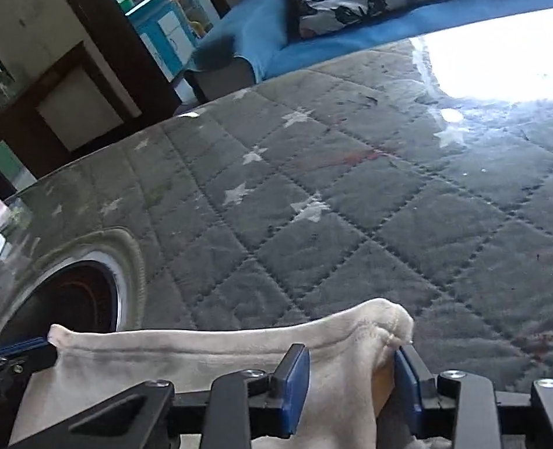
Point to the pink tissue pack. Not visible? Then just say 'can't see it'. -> can't see it
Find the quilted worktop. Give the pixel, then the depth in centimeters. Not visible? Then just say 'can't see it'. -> [466, 207], 21.3 cm
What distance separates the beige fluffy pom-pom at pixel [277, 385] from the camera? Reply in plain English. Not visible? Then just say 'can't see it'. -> can't see it
